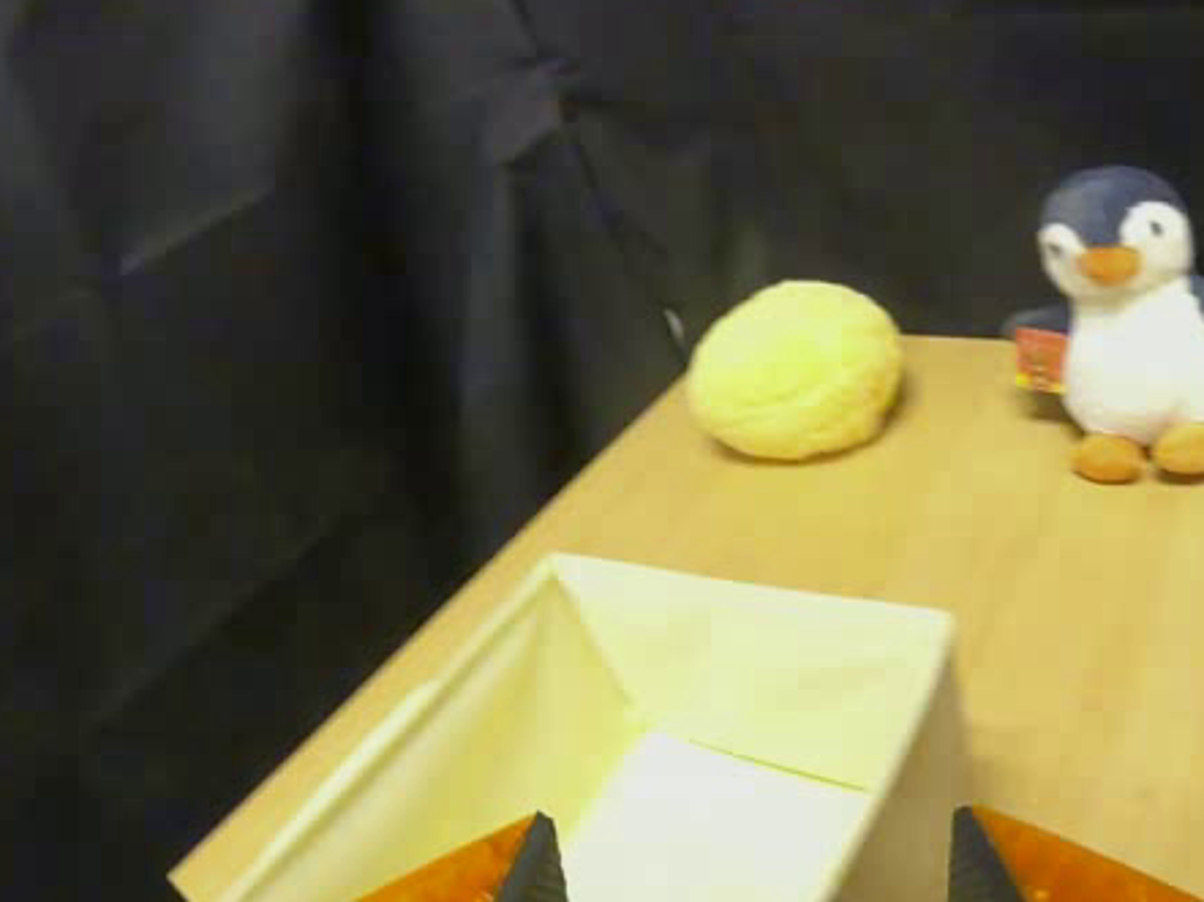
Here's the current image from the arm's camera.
Question: From the camera's viewpoint, on which side of the plush penguin is the yellow fluffy ball located: right or left?
Answer: left

Question: If you stuck a marker halfway between the yellow fluffy ball and the plush penguin, which side of the marker would the yellow fluffy ball be on, left or right?
Answer: left

